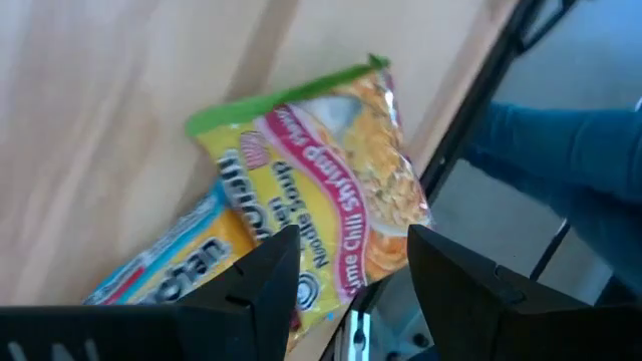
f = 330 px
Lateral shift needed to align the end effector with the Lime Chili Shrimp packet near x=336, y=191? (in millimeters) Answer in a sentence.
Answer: The TCP must translate sideways to align with the Lime Chili Shrimp packet near x=336, y=191, by 4 mm left.
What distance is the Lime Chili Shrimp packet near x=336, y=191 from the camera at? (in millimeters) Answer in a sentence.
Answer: The Lime Chili Shrimp packet near x=336, y=191 lies at roughly 167 mm from the camera.
